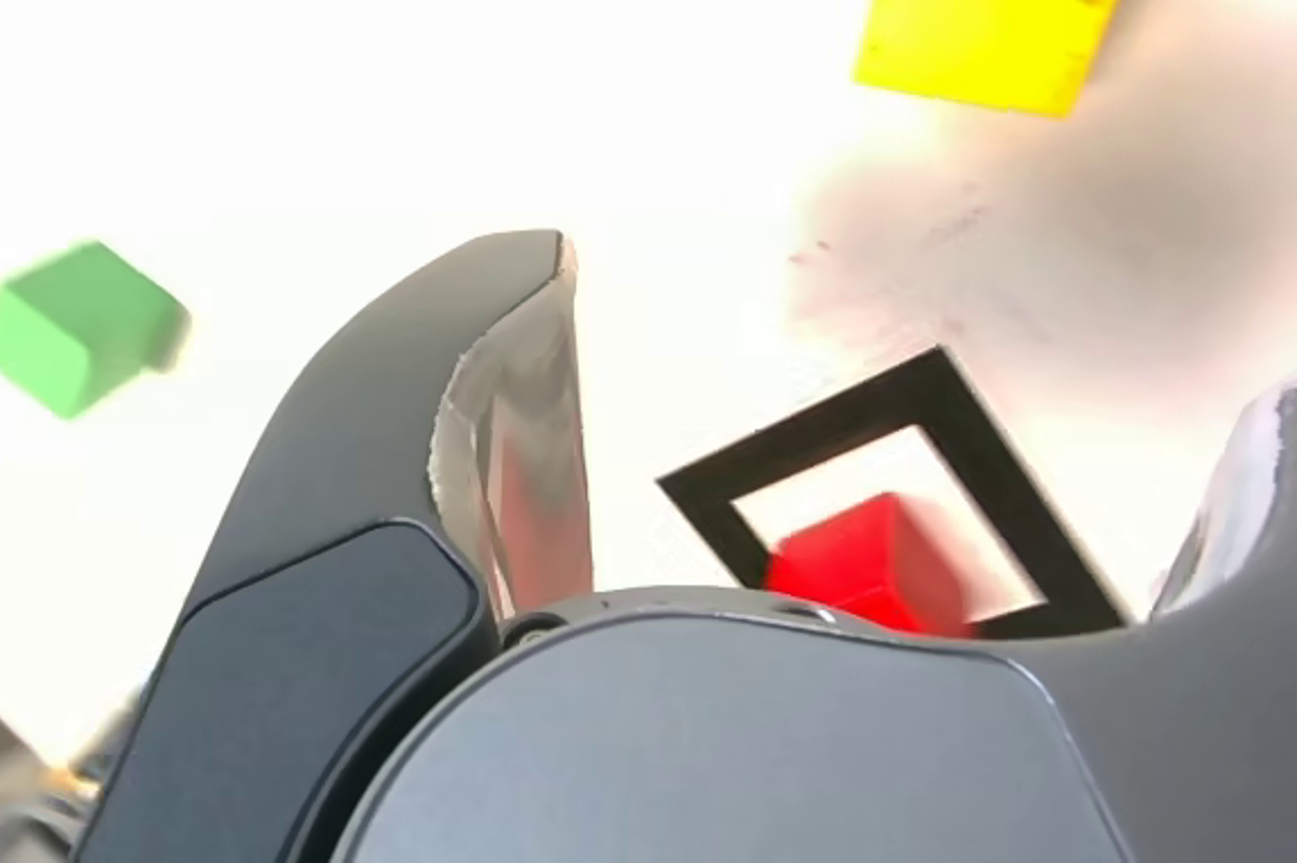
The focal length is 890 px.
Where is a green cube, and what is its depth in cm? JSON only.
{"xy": [80, 321], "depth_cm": 28.7}
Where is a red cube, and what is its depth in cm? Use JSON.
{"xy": [868, 563], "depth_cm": 23.6}
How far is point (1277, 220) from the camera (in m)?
0.194
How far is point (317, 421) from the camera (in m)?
0.085
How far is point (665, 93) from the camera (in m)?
0.225
